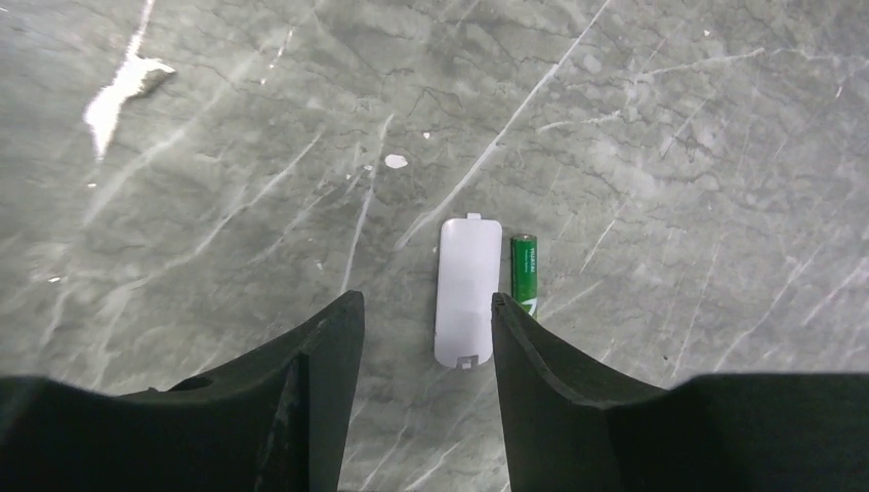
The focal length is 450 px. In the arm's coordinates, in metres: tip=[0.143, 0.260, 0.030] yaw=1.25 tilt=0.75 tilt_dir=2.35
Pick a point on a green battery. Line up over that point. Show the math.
Green battery: pixel (523, 241)
Where the gripper would land: (400, 277)
Error right in the picture ~ 0.052 m
Error up in the picture ~ 0.011 m
Picture right, in the arm's axes = (cos(yaw), sin(yaw)) = (cos(1.25), sin(1.25)) = (0.315, 0.949)
Picture up, in the arm's axes = (-sin(yaw), cos(yaw)) = (-0.949, 0.315)
Move = error right * picture right + error up * picture up = 0.052 * (0.315, 0.949) + 0.011 * (-0.949, 0.315) = (0.006, 0.053) m
Goal = tip + move = (0.143, 0.260) + (0.006, 0.053) = (0.149, 0.313) m
Distance to move = sqrt(0.006**2 + 0.053**2) = 0.053 m
Lined up before moving (within 0.02 m)? 0.053 >= 0.02, so no
